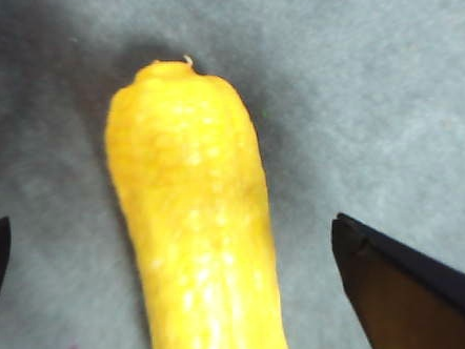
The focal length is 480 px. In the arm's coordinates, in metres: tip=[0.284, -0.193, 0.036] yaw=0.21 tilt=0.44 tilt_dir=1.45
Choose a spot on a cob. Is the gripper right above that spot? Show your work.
Cob: at (196, 229)
Spot straight below the gripper: (172, 232)
Gap right in the image ≈ 0.004 m
Gap up in the image ≈ 0.001 m
Image right, in the arm's axes = (cos(yaw), sin(yaw)) = (cos(0.21), sin(0.21)) = (0.978, 0.208)
Image up, in the arm's axes = (-sin(yaw), cos(yaw)) = (-0.208, 0.978)
Move = gap right · image right + gap up · image up = 0.004 · (0.978, 0.208) + 0.001 · (-0.208, 0.978) = (0.004, 0.002) m
Goal = tip + move = (0.284, -0.193) + (0.004, 0.002) = (0.288, -0.191) m
Length of the move = √(0.004² + 0.002²) = 0.004 m
Lined up (within 0.02 m)? 0.004 < 0.02, so yes
